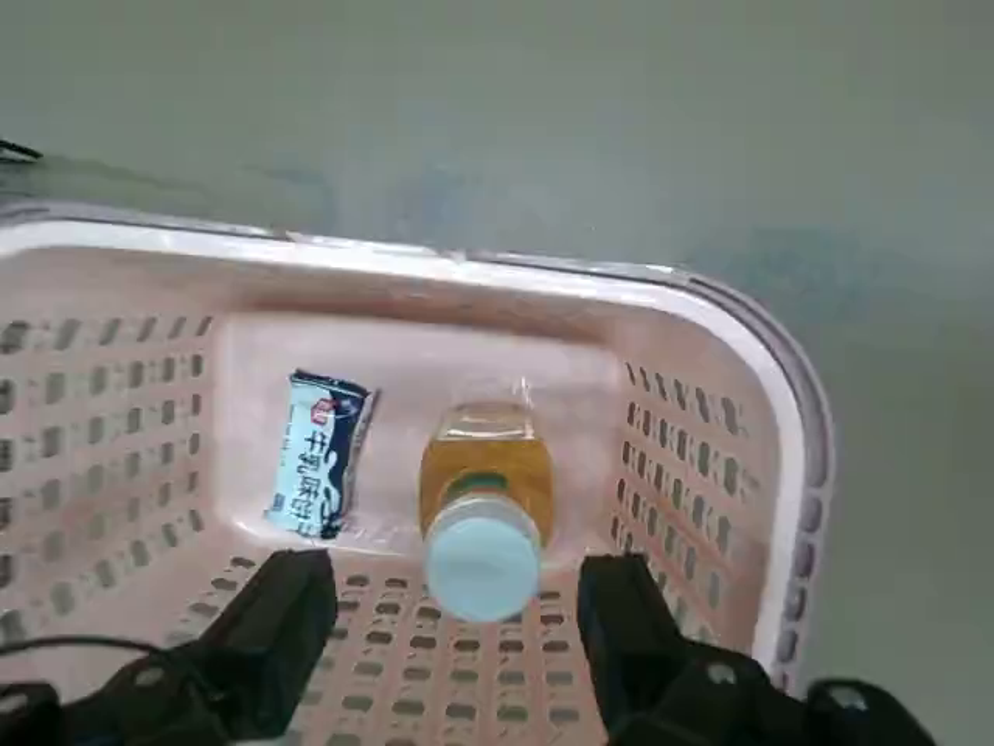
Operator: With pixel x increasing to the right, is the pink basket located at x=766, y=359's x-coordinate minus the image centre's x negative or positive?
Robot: Positive
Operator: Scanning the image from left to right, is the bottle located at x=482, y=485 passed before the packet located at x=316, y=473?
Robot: No
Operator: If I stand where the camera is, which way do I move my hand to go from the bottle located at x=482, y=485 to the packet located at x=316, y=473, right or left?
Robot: Left
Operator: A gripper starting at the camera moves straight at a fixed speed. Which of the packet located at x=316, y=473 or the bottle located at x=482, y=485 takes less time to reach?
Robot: The bottle
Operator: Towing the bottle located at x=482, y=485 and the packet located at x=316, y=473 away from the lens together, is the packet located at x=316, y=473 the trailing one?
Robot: No
